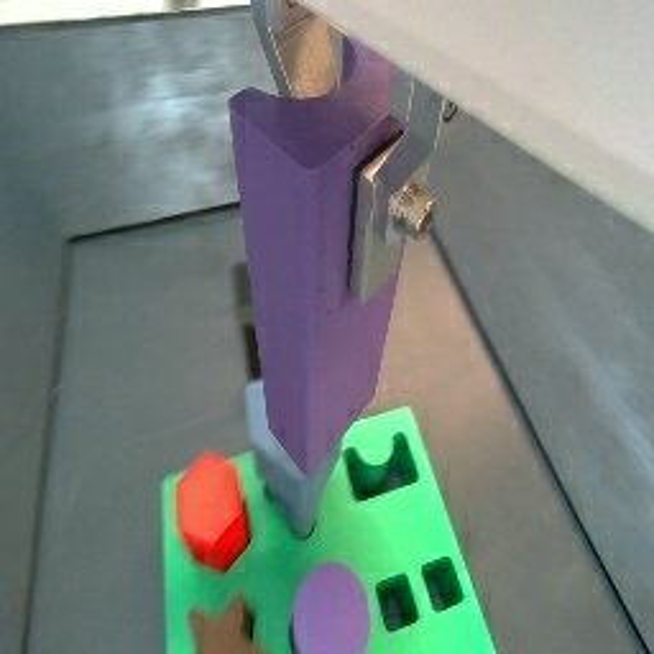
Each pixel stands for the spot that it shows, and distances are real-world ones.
Question: Checking: how far is point column 315, row 136 from point column 438, row 379?
Answer: 37.3 centimeters.

Question: Checking: how far is point column 650, row 417 from point column 266, row 392?
Answer: 37.5 centimeters.

Question: Checking: how far is point column 49, row 279 from point column 399, row 601?
Answer: 47.3 centimeters.

Question: I want to know how far point column 650, row 417 is from the camera.
Answer: 37.0 centimeters.

